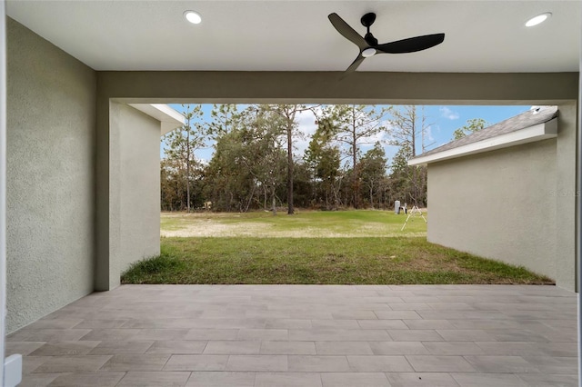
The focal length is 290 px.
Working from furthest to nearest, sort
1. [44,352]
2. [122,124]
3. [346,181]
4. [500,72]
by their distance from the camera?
[346,181]
[122,124]
[500,72]
[44,352]

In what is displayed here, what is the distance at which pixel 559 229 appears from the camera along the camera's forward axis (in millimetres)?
3637

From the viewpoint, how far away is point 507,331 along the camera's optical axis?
2482 mm

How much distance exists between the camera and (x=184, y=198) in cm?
888

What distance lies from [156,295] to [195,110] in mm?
7288

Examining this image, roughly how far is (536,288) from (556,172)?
1.60m

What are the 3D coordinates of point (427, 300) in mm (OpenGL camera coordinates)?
(1520, -1186, -3252)

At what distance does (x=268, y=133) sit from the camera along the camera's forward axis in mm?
9203

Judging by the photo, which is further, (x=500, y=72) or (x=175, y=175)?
(x=175, y=175)

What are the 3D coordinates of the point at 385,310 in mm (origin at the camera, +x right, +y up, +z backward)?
(949, -1178, -2953)

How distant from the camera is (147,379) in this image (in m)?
1.85

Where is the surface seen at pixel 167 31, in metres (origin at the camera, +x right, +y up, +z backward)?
(-1.08, 1.43, -2.58)

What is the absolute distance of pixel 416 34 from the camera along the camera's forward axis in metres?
2.66

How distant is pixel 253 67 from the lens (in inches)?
131

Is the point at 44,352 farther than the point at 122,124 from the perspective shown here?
No

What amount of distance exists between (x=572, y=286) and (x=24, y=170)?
5.89m

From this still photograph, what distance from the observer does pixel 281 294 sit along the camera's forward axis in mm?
3420

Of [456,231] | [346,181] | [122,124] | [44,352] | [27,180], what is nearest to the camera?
[44,352]

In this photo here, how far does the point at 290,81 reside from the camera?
11.2 ft

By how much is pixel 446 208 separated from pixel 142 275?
20.4ft

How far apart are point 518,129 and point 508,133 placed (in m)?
0.19

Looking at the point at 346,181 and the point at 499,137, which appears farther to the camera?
the point at 346,181

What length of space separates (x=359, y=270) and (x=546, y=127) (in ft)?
10.4
